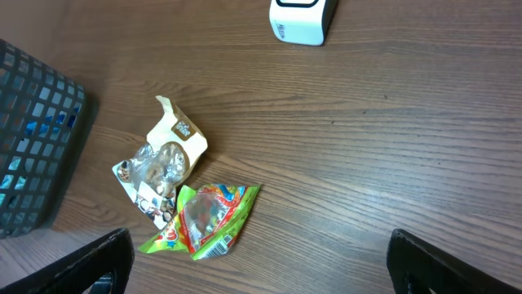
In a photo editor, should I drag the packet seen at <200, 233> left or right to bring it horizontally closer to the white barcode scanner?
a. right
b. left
a.
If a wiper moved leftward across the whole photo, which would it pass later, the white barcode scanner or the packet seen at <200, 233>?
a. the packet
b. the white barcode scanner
a.
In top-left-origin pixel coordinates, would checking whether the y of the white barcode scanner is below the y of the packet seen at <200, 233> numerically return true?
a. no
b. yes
b.
